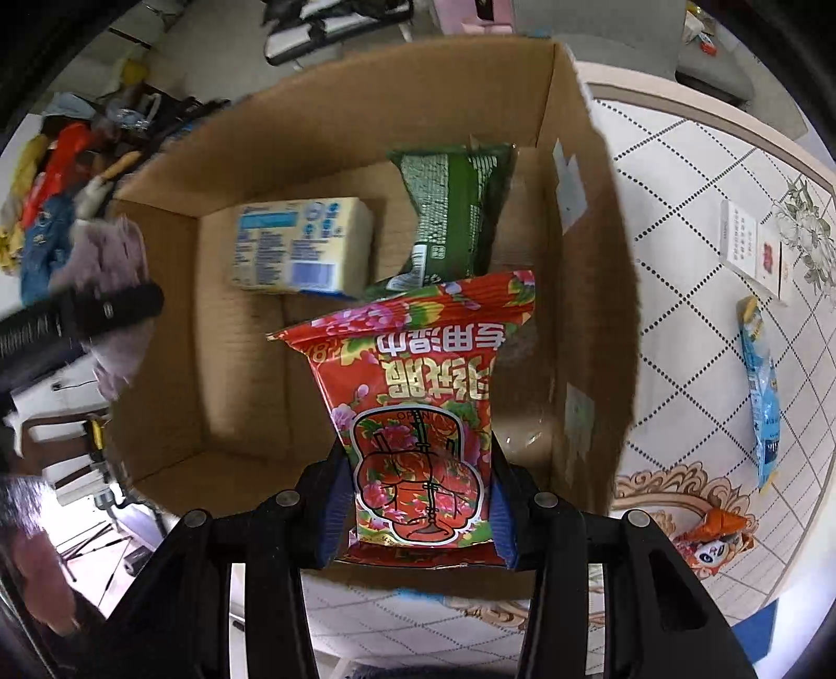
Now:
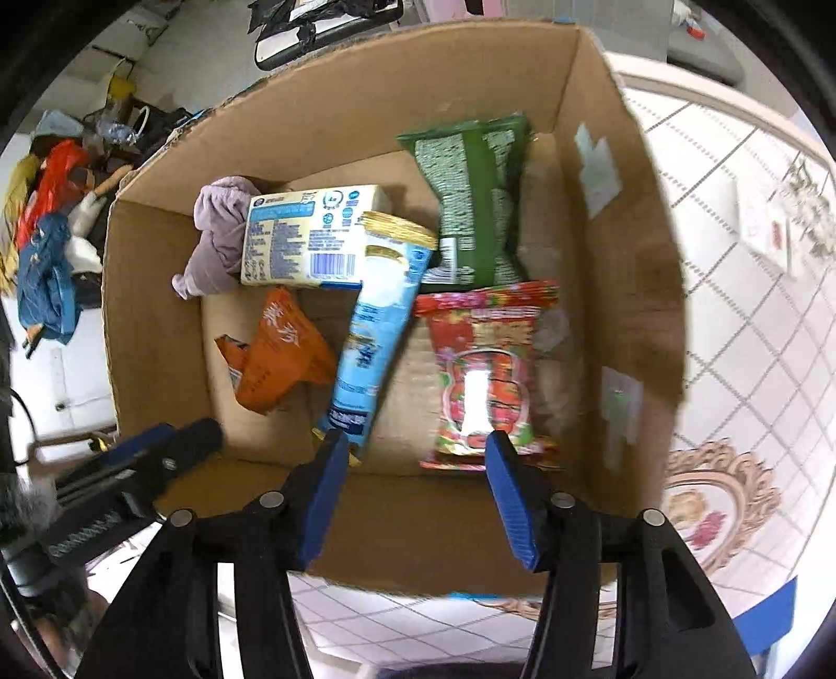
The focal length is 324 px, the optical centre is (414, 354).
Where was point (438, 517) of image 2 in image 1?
hidden
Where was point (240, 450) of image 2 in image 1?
[224, 442]
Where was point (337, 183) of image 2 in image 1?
[321, 193]
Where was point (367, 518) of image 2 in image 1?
hidden
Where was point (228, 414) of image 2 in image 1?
[214, 409]
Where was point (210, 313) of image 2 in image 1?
[201, 311]
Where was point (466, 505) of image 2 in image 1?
hidden
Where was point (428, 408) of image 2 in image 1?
hidden
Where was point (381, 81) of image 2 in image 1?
[362, 98]
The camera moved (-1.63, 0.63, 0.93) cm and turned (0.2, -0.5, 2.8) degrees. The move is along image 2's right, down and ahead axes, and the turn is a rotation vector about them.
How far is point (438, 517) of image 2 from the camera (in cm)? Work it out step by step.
Match in image 1: hidden, so can't triangulate
Depth ≈ 16.6 cm
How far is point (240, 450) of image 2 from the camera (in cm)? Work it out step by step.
Match in image 1: (224, 442)
Lens distortion: too large to triangulate
Depth ≈ 25.2 cm
